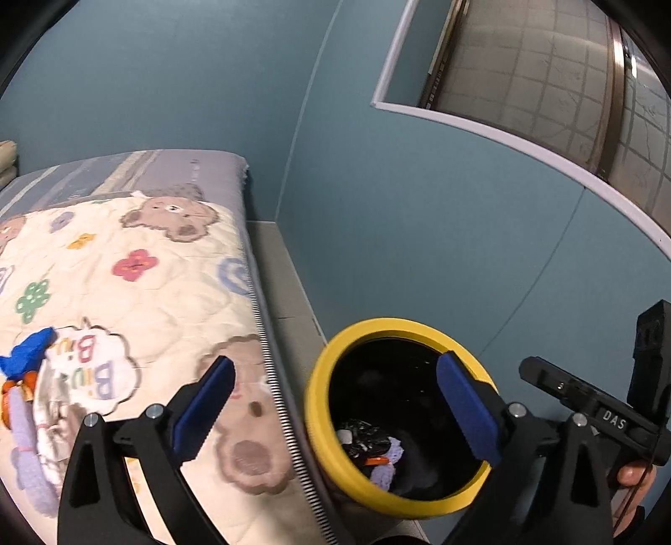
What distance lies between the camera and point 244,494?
159mm

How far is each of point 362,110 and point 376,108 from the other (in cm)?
8.4

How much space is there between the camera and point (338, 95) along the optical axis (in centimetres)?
88.0

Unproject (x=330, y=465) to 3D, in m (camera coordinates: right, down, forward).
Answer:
(-0.004, 0.159, 0.187)

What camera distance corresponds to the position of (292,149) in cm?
139.5

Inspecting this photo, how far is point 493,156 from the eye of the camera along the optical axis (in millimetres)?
364

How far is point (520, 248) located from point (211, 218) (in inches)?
23.43

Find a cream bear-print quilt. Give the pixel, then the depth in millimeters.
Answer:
(139, 294), 291 millimeters

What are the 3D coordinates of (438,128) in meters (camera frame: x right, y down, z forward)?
(0.230, -0.353, 0.470)

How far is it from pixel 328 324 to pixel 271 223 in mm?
980

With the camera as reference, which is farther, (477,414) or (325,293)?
(325,293)

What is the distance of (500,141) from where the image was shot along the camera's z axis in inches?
13.52

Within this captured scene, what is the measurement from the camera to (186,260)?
14.61 inches

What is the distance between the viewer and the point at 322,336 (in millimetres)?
1032

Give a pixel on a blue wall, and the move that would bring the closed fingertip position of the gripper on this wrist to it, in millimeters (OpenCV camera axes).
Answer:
(420, 210), offset (193, -206, 420)

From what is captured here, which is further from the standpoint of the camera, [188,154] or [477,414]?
[188,154]

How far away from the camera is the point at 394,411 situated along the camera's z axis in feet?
1.386

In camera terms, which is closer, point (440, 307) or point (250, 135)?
point (440, 307)

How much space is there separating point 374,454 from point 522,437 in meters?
0.406
